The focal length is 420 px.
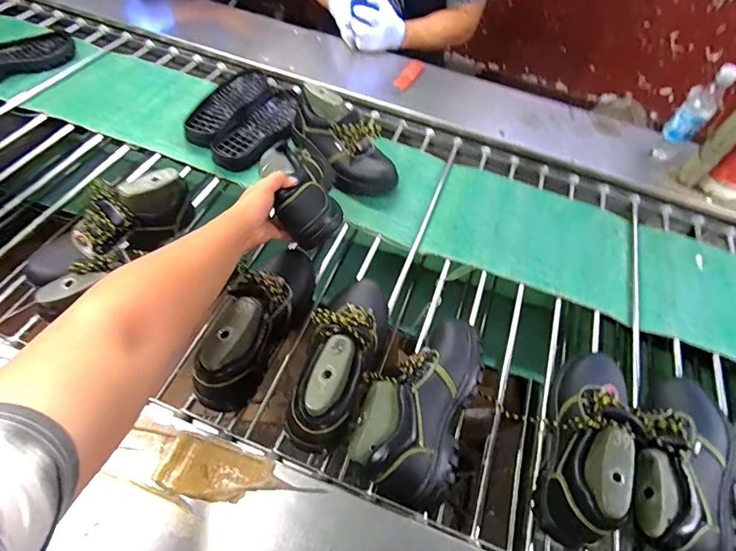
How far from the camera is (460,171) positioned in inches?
38.61

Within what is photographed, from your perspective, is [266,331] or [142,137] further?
[142,137]

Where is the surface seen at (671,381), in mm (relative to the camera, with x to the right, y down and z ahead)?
(506, 177, 710)

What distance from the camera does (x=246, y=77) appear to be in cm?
107.6

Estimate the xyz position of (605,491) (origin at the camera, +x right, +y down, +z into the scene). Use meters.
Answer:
(0.265, 0.241, 0.471)

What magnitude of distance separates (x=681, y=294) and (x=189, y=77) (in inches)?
49.53

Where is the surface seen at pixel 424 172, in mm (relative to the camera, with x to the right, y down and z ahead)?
(127, -235, 964)

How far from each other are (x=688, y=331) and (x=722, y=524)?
0.36 m

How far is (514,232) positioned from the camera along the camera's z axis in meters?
0.88

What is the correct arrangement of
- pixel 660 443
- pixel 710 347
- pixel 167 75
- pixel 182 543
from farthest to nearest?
pixel 167 75 > pixel 710 347 > pixel 660 443 > pixel 182 543

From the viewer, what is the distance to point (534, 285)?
81.2cm

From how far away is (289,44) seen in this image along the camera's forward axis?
1.24 m

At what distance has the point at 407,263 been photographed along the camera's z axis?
31.43 inches

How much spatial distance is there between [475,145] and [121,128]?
826mm

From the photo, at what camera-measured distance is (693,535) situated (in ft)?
1.68

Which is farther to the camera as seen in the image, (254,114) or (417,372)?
(254,114)

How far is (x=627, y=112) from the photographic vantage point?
61.91 inches

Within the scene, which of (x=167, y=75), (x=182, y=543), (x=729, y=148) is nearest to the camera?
(x=182, y=543)

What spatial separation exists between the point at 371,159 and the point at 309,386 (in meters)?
0.54

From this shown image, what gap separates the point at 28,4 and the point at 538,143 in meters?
1.50

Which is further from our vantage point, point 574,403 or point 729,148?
point 729,148

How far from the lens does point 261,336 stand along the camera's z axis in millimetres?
562

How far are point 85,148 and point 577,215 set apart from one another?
1.09 meters
